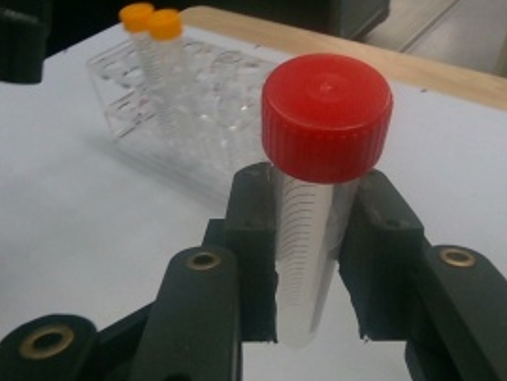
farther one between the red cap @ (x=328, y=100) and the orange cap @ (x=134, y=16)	the orange cap
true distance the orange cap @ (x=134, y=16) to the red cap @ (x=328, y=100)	23.5 centimeters
